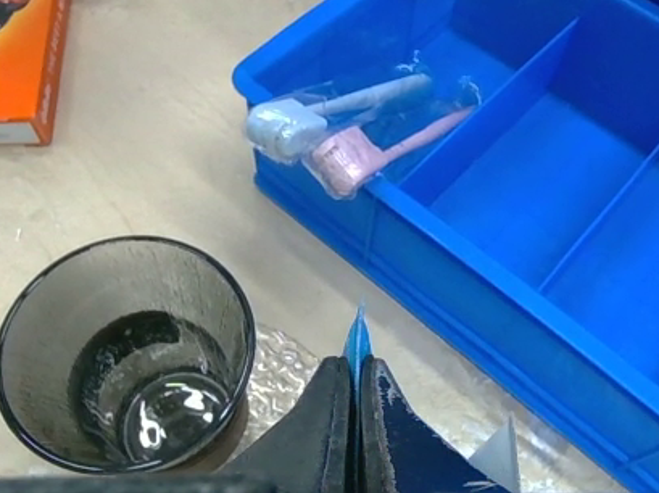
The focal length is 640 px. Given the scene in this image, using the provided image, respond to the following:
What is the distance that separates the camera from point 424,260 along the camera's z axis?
29.0 centimetres

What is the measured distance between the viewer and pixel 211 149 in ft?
1.276

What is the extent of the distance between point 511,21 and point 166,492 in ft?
1.367

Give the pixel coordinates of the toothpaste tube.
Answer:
[356, 332]

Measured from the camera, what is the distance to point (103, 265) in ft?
0.746

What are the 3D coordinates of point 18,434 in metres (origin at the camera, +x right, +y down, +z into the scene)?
(-0.093, 0.056, 0.189)

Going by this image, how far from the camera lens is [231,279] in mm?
218

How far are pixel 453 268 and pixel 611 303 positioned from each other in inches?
4.72

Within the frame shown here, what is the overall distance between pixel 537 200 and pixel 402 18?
0.435 feet

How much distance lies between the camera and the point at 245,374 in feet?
0.647

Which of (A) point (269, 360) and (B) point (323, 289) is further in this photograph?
(B) point (323, 289)

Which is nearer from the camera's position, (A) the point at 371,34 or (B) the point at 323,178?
(B) the point at 323,178

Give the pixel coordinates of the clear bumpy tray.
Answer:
(273, 368)

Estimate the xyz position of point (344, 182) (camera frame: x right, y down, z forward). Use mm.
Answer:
(6, -24, 246)

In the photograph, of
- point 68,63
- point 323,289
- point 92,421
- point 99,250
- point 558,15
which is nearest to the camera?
point 99,250

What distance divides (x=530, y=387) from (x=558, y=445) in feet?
0.117

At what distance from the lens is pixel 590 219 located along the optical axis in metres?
0.364

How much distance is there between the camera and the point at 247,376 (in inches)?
7.76

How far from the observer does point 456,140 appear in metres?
0.333

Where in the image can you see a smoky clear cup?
(124,360)
